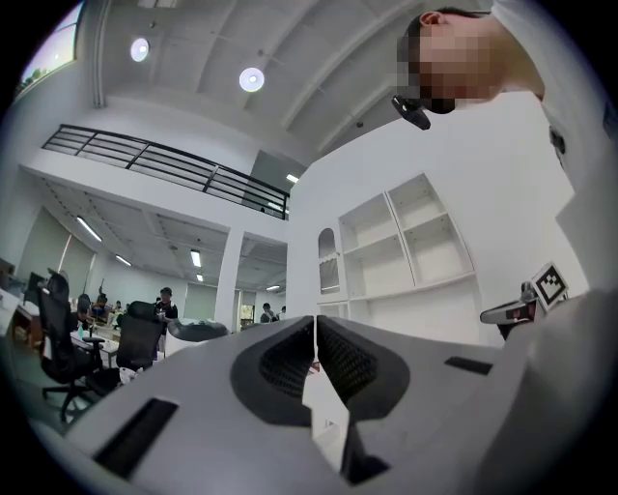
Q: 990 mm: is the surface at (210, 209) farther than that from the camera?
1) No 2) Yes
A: 2
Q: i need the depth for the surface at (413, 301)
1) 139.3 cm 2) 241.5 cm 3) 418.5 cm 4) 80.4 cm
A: 4
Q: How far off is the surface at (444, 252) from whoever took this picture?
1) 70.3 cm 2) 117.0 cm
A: 1
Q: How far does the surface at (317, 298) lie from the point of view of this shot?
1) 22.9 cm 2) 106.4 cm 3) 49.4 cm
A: 2
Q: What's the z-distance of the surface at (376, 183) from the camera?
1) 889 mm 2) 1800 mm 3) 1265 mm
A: 3
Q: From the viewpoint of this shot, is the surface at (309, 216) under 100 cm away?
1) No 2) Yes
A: 1
